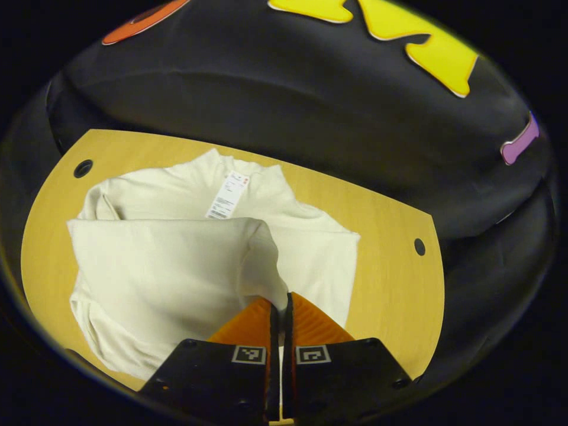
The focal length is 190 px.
Now determine: the wooden table located at x=387, y=284 or point x=356, y=345, which is farther from the camera? Use a full sentence.
Answer:
Comparing point x=356, y=345 and the wooden table located at x=387, y=284, the more distant object is the wooden table located at x=387, y=284.
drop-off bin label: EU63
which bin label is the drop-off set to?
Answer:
The drop-off bin label is EU63.
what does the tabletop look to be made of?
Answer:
light wood or wood laminate
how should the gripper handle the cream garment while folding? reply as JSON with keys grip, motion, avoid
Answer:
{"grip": "light pinch on a fabric edge", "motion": "lift slowly and lay the fold over flat", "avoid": "snagging or pulling the paper tag"}
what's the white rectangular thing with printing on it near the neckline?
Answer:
a clothing price tag
